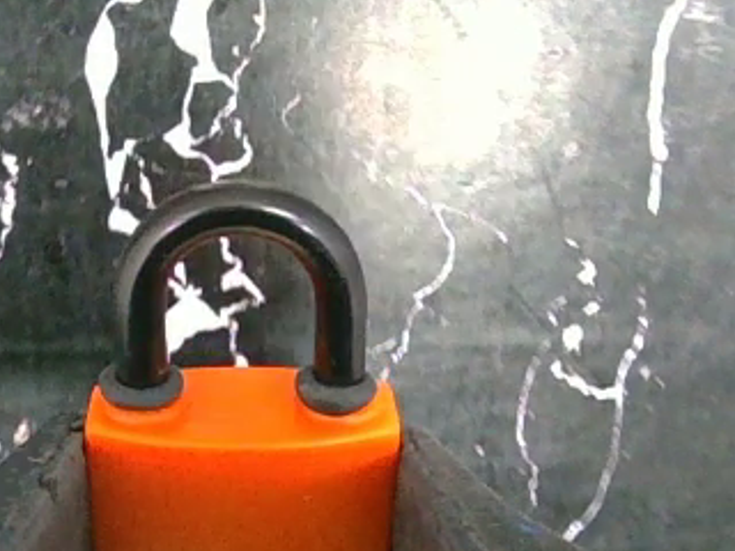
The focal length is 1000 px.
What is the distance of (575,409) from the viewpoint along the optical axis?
199 mm

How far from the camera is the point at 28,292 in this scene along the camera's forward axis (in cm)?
16.4

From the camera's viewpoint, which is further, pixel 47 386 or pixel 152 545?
pixel 47 386

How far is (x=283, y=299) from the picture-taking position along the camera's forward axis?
0.572ft

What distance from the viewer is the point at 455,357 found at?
0.614 ft

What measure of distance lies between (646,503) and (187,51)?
0.442 ft

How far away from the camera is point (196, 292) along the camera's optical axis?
0.171 m

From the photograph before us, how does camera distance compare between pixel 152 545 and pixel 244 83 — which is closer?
pixel 152 545

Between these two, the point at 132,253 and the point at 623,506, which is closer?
the point at 132,253

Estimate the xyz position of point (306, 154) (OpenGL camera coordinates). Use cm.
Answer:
(-1.0, 2.0, -16.3)

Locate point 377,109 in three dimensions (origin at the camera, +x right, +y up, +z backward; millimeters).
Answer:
(1, 27, -162)

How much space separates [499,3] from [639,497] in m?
0.110

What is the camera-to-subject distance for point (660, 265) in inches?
7.37

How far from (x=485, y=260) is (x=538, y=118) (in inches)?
1.04

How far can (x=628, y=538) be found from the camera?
21.8cm

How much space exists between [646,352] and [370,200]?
0.065m

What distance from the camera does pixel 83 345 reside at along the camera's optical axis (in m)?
0.171

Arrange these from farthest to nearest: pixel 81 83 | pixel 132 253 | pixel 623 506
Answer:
pixel 623 506
pixel 81 83
pixel 132 253

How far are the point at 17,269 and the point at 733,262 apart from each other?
0.421 feet

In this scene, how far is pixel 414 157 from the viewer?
0.550 feet

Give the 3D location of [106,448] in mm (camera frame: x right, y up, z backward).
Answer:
(-33, -22, -122)

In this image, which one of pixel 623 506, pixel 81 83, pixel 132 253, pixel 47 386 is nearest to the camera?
pixel 132 253

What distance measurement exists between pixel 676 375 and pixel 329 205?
8.0 cm
